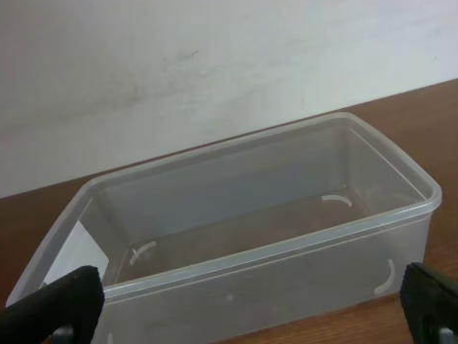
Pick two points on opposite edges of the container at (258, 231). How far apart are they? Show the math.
True span ~ 31.8 cm
Edge pixels: (10, 296), (436, 184)
Span in pixels = sqrt((436 - 10)**2 + (296 - 184)**2) = 440 px
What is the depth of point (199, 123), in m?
0.615
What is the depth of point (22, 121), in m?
0.575
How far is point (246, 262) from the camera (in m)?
0.209
